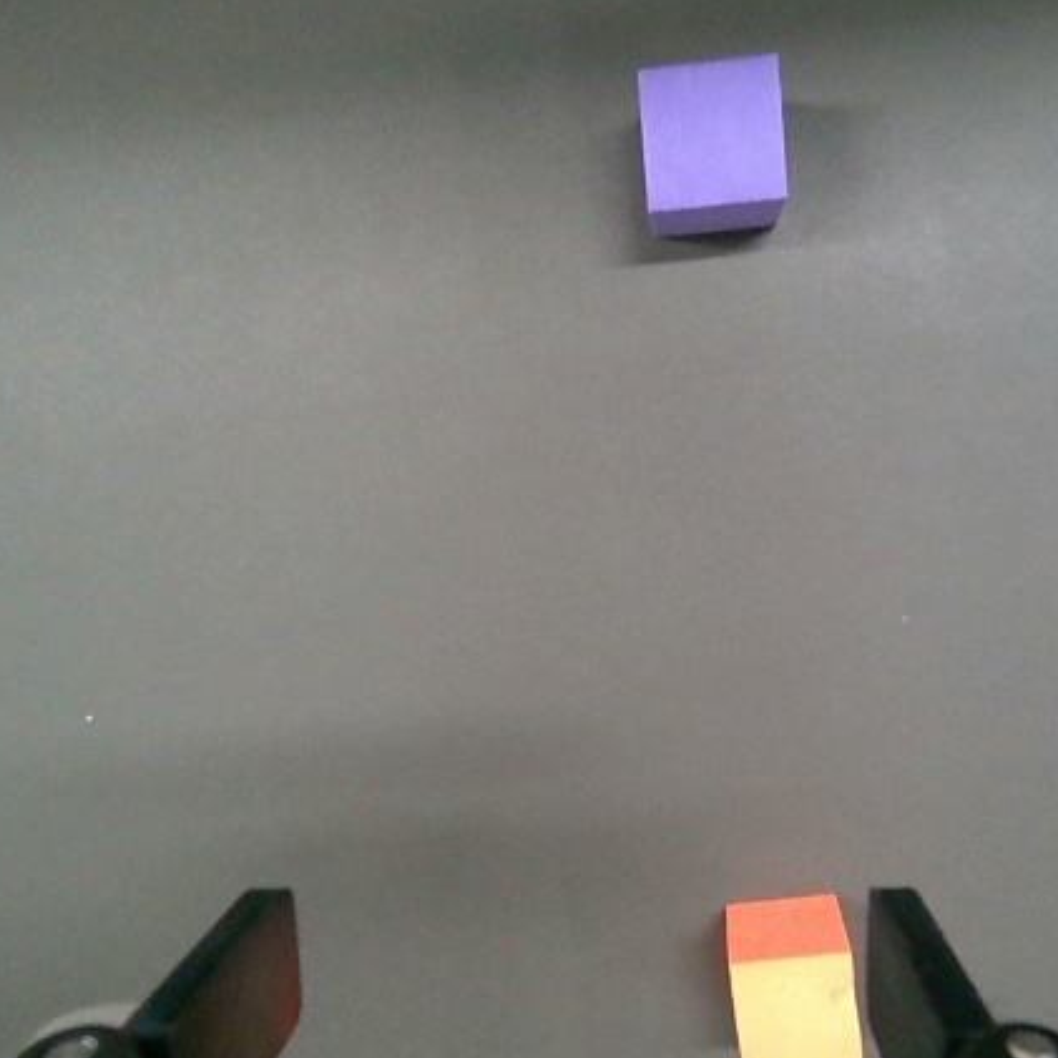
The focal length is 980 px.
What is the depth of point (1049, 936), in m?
0.523
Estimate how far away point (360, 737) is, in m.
0.532
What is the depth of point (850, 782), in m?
0.517
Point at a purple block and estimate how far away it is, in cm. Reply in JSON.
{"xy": [712, 111], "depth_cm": 41.9}
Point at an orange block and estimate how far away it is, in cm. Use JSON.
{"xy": [790, 963], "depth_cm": 47.5}
